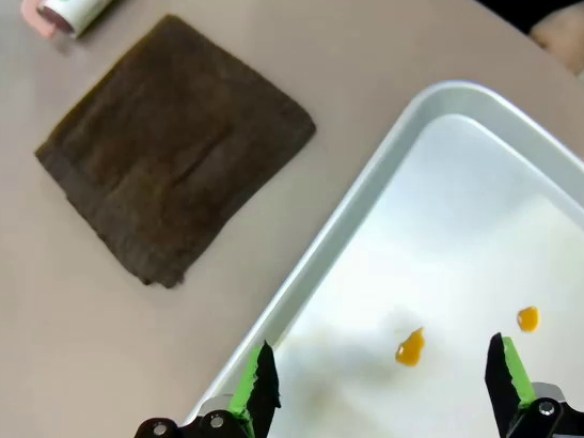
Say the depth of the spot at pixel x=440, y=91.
It's 24.2 cm away.
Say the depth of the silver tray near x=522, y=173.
It's 25.2 cm away.
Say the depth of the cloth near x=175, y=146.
It's 25.8 cm away.
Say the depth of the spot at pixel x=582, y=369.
It's 21.9 cm away.
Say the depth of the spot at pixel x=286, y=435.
It's 22.4 cm away.
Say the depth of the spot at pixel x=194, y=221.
It's 24.7 cm away.
